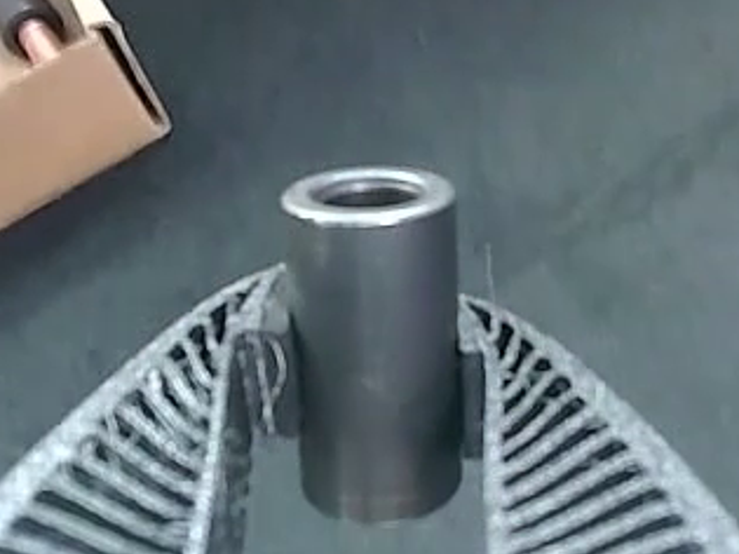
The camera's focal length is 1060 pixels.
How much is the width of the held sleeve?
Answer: 19 millimetres.
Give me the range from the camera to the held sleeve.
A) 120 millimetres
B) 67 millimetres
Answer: A
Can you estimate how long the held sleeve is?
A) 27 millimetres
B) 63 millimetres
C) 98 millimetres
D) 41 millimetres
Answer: D
